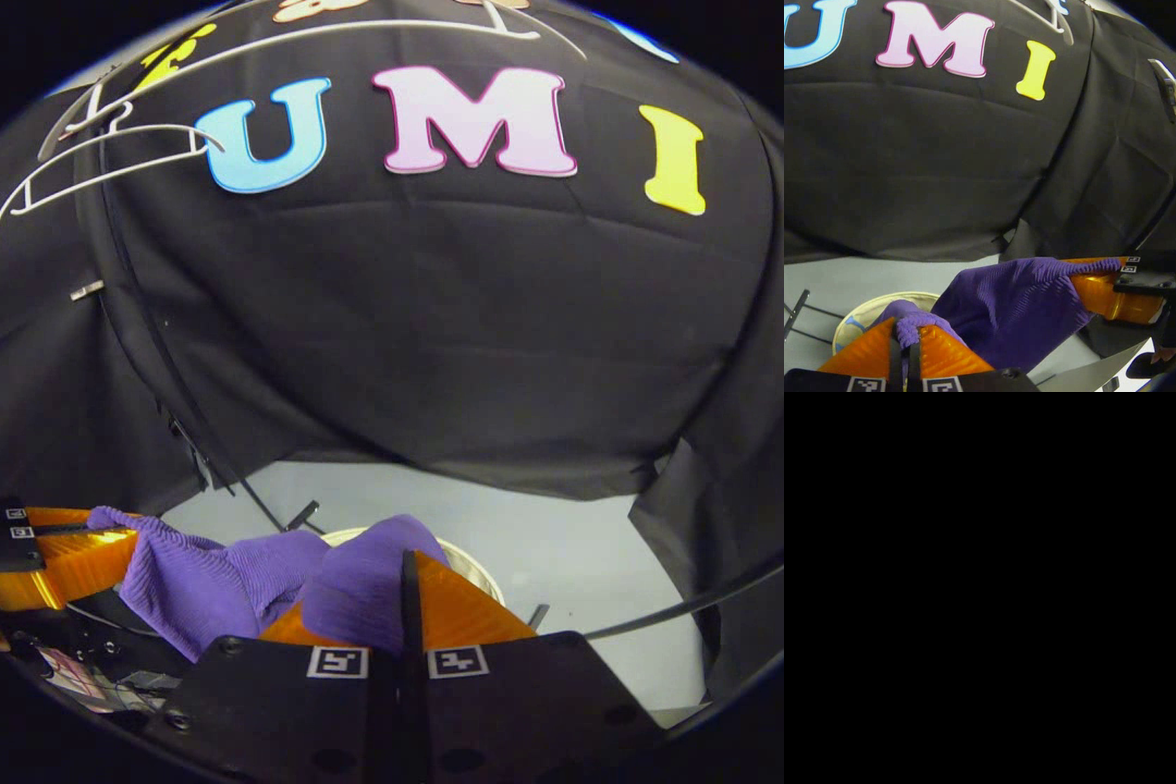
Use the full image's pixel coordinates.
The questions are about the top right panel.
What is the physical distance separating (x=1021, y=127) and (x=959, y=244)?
0.681 meters

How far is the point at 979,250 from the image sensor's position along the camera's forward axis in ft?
3.799

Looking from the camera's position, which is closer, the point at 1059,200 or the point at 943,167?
the point at 943,167

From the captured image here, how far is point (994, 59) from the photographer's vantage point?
0.622 m

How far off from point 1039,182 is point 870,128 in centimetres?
83.0

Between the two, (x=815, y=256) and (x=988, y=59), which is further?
(x=815, y=256)

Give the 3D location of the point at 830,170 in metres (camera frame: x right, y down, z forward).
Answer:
(-0.449, -0.099, 0.576)

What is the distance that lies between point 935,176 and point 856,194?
28.5 centimetres

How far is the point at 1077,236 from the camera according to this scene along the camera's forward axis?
1032 mm

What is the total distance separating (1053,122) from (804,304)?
4.607ft

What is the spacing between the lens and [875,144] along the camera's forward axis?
23.56 inches

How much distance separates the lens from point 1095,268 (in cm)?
15.0

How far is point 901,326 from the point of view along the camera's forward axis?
10.5 cm

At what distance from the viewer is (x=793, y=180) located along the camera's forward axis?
524mm

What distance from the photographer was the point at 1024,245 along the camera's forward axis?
3.746 ft

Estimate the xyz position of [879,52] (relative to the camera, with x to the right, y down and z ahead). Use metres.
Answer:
(-0.224, -0.460, 0.456)

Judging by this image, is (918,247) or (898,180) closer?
(898,180)

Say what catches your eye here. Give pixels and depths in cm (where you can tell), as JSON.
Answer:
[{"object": "purple ribbed garment", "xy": [1018, 301]}, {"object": "laundry hamper", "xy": [860, 312]}, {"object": "rack", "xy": [793, 312], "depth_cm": 57.2}]
